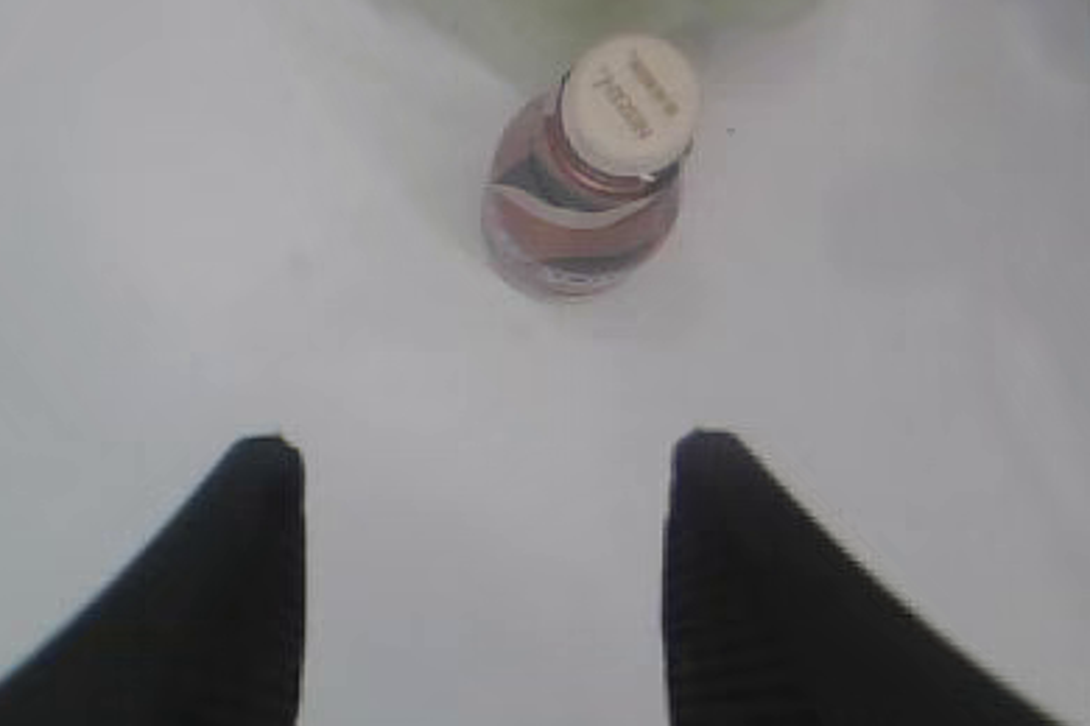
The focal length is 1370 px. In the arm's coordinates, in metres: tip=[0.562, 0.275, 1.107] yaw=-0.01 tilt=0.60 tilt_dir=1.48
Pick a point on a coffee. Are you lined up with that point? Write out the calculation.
Coffee: at (588, 163)
Spot straight below the gripper: (416, 500)
Gap right in the picture ≈ 0.037 m
Gap up in the picture ≈ 0.079 m
Picture right, in the arm's axes = (cos(yaw), sin(yaw)) = (cos(-0.01), sin(-0.01)) = (1.000, -0.010)
Picture up, in the arm's axes = (-sin(yaw), cos(yaw)) = (0.010, 1.000)
Move = gap right * picture right + gap up * picture up = 0.037 * (1.000, -0.010) + 0.079 * (0.010, 1.000) = (0.038, 0.079) m
Goal = tip + move = (0.562, 0.275) + (0.038, 0.079) = (0.600, 0.354) m
Distance to move = sqrt(0.038^2 + 0.079^2) = 0.088 m
Lined up (within 0.02 m)? 0.088 >= 0.02, so no
